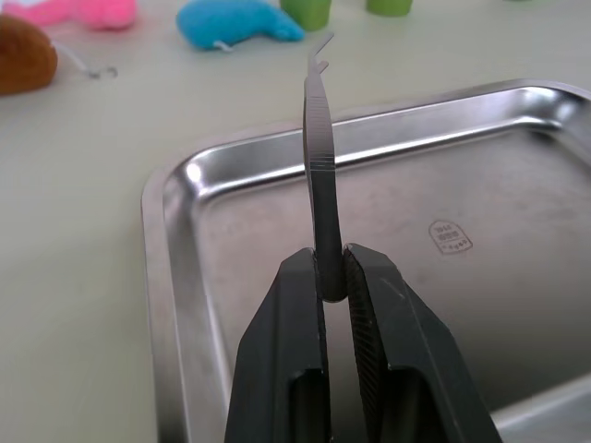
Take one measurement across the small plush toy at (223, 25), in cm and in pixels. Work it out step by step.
True size ≈ 13.7 cm
Edges: (177, 25), (297, 25)
Size in pixels = 297 − 177 = 120 px
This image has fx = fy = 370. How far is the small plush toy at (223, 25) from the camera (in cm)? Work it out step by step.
Distance from the camera = focal length × true size ÷ size in pixels = 370 × 13.7 ÷ 120 = 42.2 cm
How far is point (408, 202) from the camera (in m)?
0.241
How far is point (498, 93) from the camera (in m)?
0.283
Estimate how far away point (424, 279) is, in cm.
19.9
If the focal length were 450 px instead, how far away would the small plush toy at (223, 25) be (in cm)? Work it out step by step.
Distance from the camera = focal length × true size ÷ size in pixels = 450 × 13.7 ÷ 120 = 51.4 cm
